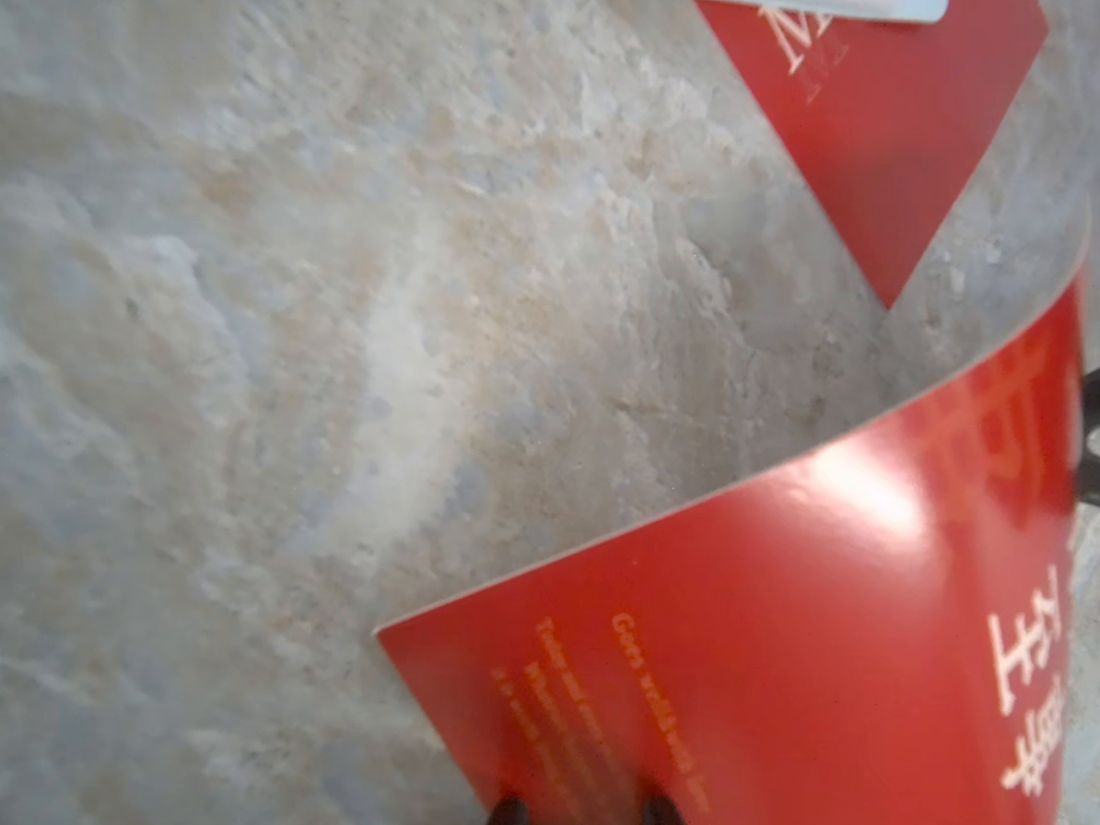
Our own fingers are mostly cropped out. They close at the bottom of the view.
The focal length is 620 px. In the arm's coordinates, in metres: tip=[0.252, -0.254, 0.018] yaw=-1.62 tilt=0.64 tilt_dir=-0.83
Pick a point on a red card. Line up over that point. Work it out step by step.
Red card: at (791, 657)
Going straight down, the gripper lands at: (586, 820)
Error right in the image: about 0.026 m
Error up in the image: about 0.024 m
Image right, in the arm's axes = (cos(yaw), sin(yaw)) = (cos(-1.62), sin(-1.62)) = (-0.049, -0.999)
Image up, in the arm's axes = (-sin(yaw), cos(yaw)) = (0.999, -0.049)
Move = error right * image right + error up * image up = 0.026 * (-0.049, -0.999) + 0.024 * (0.999, -0.049) = (0.023, -0.027) m
Target = tip + move = (0.252, -0.254) + (0.023, -0.027) = (0.275, -0.281) m
Length of the move = sqrt(0.023^2 + (-0.027)^2) = 0.035 m
Lined up to begin with (within 0.02 m)? 0.035 >= 0.02, so no
